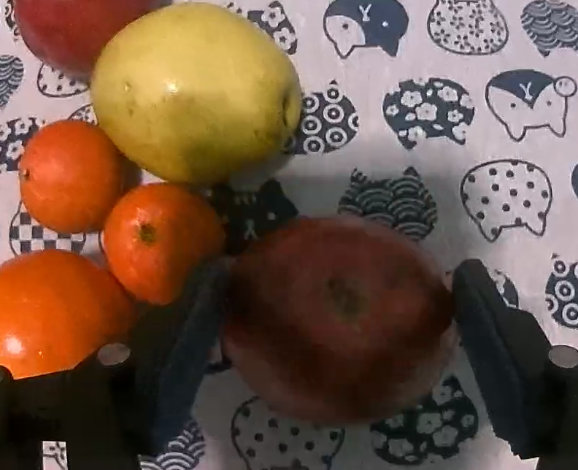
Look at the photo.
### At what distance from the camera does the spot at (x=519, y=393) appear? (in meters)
0.073 m

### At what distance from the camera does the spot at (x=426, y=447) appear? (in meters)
0.154 m

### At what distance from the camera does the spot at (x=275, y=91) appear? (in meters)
0.147 m

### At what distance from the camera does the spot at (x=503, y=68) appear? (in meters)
0.186 m

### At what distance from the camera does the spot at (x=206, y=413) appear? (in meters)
0.166 m

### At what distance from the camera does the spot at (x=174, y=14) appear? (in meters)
0.141 m

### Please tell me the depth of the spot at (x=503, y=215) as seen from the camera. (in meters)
0.173 m

